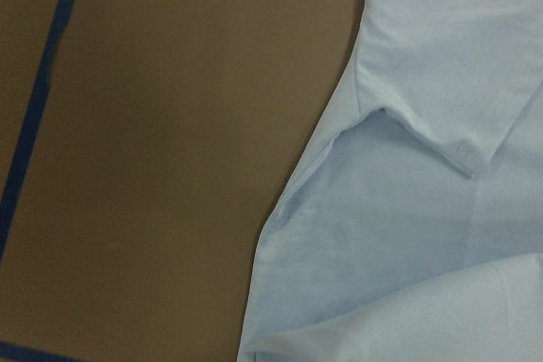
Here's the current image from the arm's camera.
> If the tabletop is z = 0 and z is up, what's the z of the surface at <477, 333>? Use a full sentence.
Relative to the tabletop, the height of the surface at <477, 333> is 3.3 centimetres.
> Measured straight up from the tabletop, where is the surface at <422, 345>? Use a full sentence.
The surface at <422, 345> is 5.0 centimetres above the tabletop.
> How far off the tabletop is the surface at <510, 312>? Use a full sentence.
Relative to the tabletop, the height of the surface at <510, 312> is 2.1 centimetres.
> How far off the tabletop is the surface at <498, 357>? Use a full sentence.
Relative to the tabletop, the height of the surface at <498, 357> is 2.6 centimetres.
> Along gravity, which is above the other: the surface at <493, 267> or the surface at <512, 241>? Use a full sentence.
The one that's higher is the surface at <493, 267>.
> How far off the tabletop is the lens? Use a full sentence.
The lens's height over the tabletop is 28.2 centimetres.
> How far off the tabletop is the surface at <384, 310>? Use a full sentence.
Measured up from the tabletop, the surface at <384, 310> is at 6.0 centimetres.
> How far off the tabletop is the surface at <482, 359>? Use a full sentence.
Relative to the tabletop, the height of the surface at <482, 359> is 3.1 centimetres.
